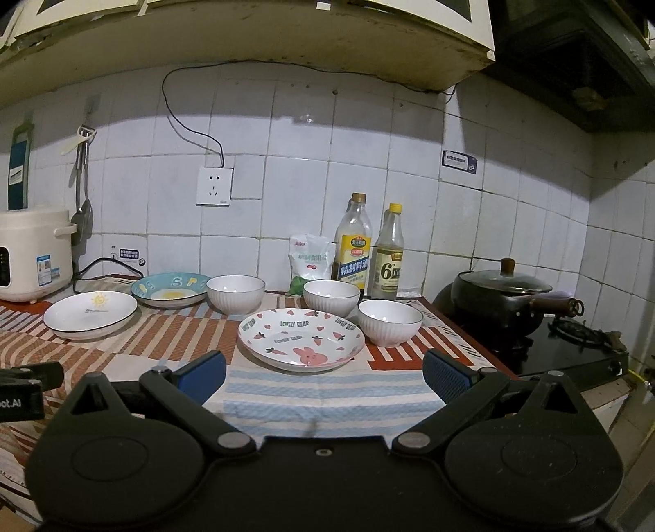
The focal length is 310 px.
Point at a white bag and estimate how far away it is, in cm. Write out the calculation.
Position in the image: (311, 260)
Edge pixels: (290, 264), (331, 264)
Apparent span = 331 − 290 = 41 px
Real span ≈ 10.2 cm
Distance = focal length × real span ÷ apparent span = 310 × 10.2 ÷ 41 = 77.1 cm
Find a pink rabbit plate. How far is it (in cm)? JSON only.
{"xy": [301, 339], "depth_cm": 51.4}
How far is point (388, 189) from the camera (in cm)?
74.9
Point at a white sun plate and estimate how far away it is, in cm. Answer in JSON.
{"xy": [91, 314], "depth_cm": 48.2}
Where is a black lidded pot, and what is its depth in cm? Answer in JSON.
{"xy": [506, 295], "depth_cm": 58.5}
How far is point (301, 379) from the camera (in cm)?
40.6
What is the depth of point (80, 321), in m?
0.450
